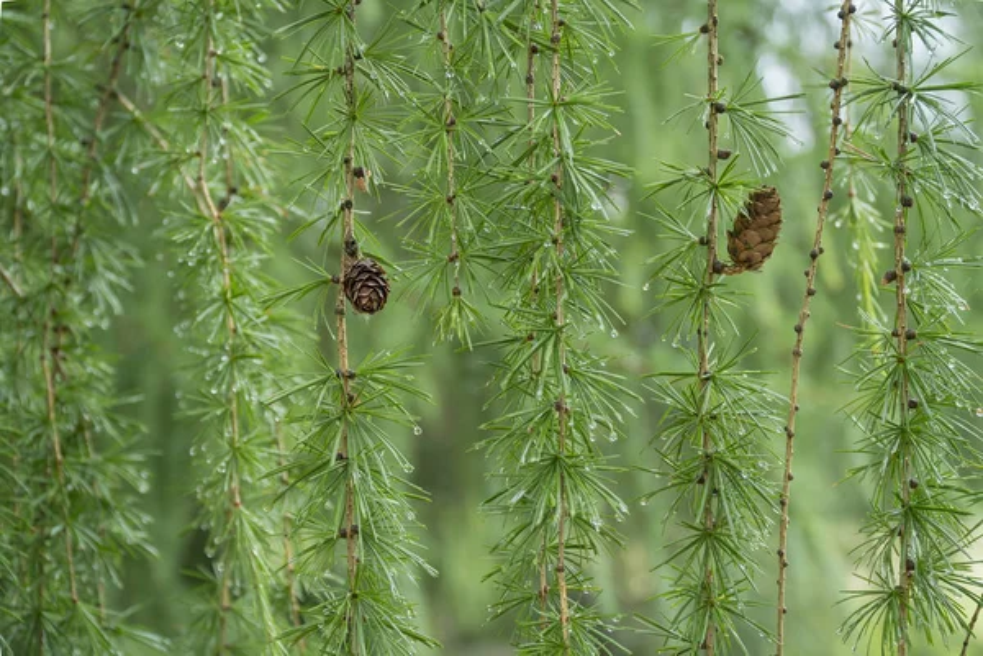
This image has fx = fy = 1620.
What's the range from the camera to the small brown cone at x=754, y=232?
58.1 cm
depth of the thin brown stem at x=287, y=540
70.5 cm
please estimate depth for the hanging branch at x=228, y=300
69.5 cm
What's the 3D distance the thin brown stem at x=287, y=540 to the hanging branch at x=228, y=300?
10.7 cm
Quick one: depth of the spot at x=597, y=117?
57.5 cm
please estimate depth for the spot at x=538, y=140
57.0 cm
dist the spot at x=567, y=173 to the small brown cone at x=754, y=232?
7.6 cm
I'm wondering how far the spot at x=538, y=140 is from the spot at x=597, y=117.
2.4 cm
